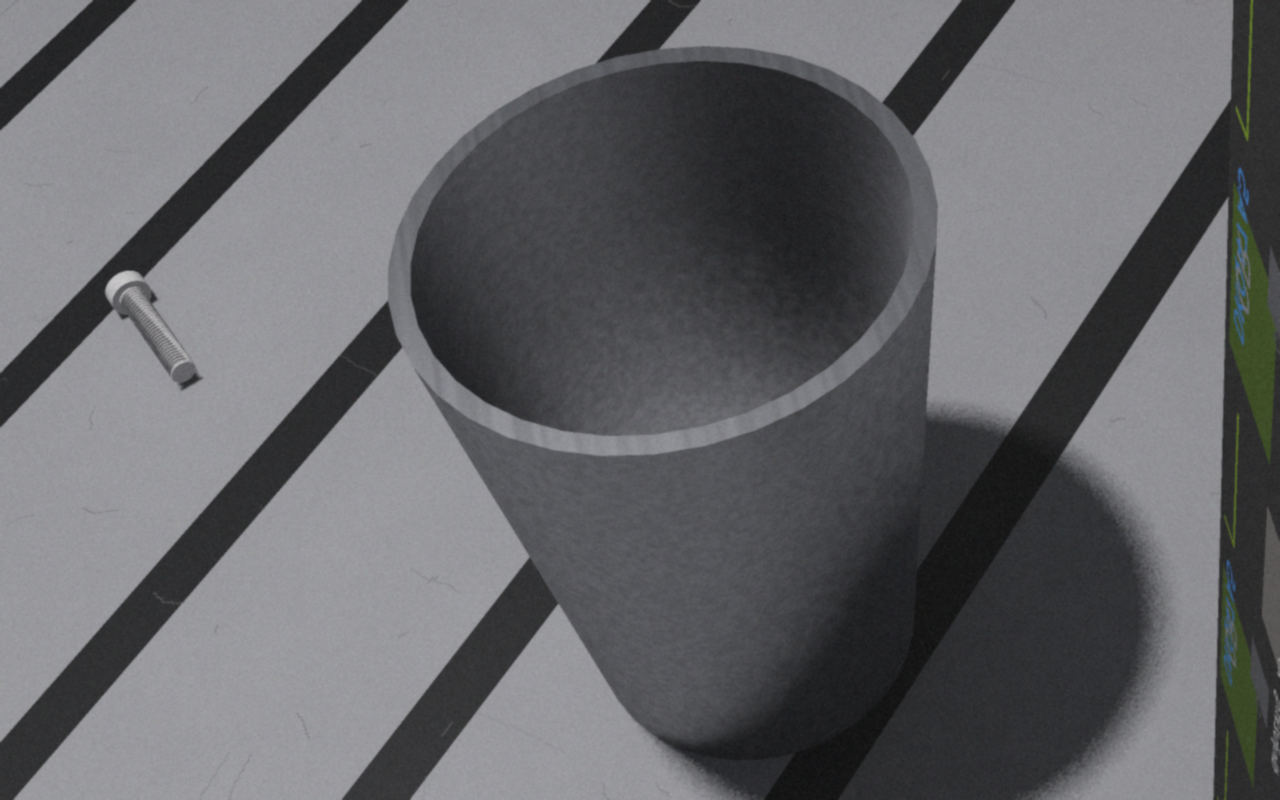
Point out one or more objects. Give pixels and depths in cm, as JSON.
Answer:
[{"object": "bolt", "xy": [149, 323], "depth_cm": 41.8}]

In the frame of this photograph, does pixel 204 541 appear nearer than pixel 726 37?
Yes

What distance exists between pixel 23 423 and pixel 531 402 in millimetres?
128

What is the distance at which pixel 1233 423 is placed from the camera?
0.202 m

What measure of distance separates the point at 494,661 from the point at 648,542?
8.3 centimetres

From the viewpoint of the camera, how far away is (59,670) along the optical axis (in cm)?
37.8

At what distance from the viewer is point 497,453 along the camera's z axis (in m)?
0.282

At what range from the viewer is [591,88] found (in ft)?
1.030

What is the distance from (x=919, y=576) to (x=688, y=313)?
0.188 ft

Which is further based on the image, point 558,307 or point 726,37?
point 726,37

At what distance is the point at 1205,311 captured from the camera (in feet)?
1.255

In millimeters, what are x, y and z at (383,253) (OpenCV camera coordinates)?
(-48, -28, 427)

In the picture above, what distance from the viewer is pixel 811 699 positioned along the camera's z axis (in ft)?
1.082

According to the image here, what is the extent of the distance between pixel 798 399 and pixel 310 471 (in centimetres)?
14.8

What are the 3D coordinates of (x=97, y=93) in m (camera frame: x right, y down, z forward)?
(-0.113, -0.064, 0.473)

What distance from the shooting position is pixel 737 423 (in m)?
0.269

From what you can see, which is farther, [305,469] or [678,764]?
[305,469]

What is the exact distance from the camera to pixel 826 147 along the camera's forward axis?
1.020ft
